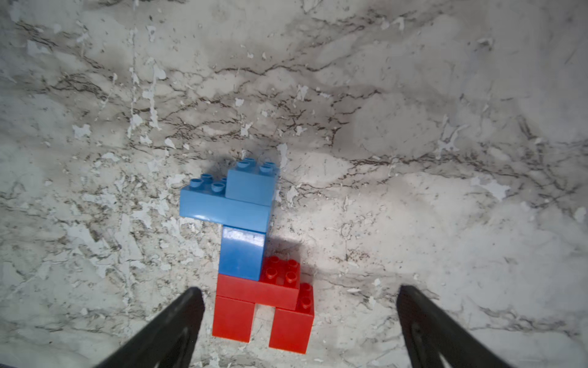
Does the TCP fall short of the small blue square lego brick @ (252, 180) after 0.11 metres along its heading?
no
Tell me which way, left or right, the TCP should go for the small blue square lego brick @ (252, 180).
left
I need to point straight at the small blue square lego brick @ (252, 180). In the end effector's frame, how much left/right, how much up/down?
0.030 metres left, 0.028 metres up
